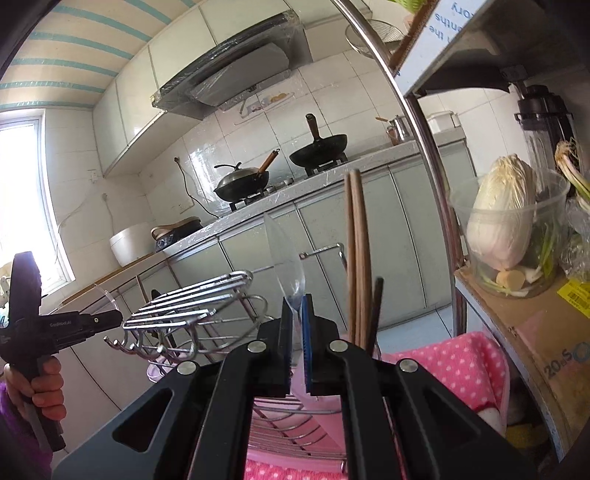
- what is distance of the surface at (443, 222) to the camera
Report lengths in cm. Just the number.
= 37.0
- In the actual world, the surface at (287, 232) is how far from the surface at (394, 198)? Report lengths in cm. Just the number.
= 45.0
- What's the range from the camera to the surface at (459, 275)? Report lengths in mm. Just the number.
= 349
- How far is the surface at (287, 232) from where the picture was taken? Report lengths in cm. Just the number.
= 92.5
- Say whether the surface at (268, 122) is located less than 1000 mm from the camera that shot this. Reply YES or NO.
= NO
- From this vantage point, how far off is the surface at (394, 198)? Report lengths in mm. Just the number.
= 800
